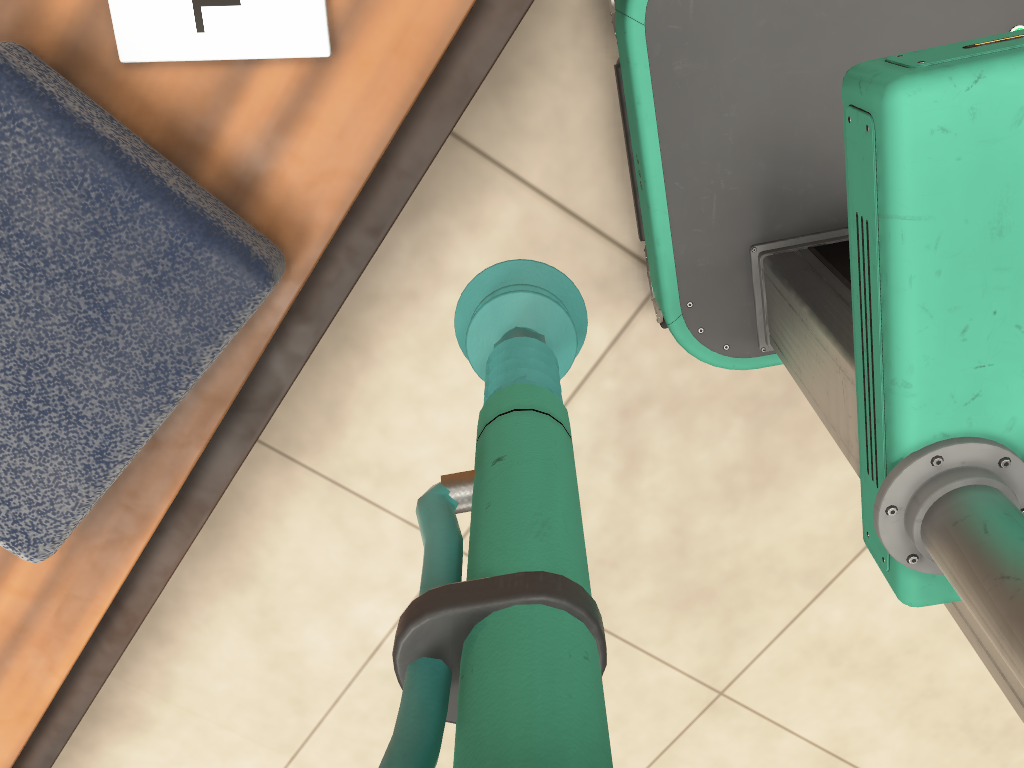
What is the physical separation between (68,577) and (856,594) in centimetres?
139.3

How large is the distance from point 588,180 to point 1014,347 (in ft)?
3.027

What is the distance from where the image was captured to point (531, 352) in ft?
0.643

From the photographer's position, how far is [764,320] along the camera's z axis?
1.166 metres

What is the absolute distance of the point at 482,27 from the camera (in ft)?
1.918

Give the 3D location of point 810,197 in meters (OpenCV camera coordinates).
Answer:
(0.356, -0.222, 1.114)

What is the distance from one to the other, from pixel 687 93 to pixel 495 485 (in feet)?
3.285

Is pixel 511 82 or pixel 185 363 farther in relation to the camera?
pixel 511 82

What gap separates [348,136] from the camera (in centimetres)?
55.3

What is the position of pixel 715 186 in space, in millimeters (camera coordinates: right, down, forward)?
(241, -234, 1108)

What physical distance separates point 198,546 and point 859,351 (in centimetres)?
134.5

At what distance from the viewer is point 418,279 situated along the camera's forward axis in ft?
4.686

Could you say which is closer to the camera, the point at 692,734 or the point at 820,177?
the point at 820,177

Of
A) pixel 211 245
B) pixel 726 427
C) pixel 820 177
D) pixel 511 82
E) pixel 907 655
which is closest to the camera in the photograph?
pixel 211 245

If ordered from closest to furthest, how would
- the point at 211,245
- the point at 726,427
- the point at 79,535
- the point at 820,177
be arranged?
the point at 211,245 < the point at 79,535 < the point at 820,177 < the point at 726,427

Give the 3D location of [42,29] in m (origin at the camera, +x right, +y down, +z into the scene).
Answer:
(-0.265, -0.200, 0.528)

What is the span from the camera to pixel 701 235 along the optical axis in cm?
113.3

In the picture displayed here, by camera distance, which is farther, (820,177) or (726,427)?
(726,427)

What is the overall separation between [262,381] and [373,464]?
89.0 centimetres

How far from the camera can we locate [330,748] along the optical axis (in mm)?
1831

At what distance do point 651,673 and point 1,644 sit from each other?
1.278m

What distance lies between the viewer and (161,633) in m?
1.710

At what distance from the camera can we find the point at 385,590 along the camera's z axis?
65.85 inches
